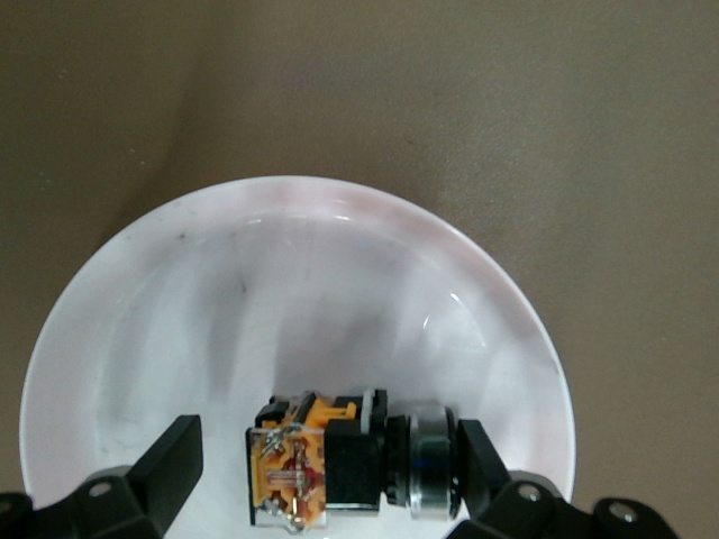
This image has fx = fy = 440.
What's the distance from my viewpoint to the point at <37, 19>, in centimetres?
14.8 centimetres
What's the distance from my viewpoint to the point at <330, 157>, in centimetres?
14.9 centimetres
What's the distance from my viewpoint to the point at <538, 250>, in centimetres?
14.9 centimetres
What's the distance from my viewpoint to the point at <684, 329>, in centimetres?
14.9 centimetres
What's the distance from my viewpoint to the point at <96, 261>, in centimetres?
13.9 centimetres
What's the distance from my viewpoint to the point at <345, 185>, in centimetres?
13.2 centimetres
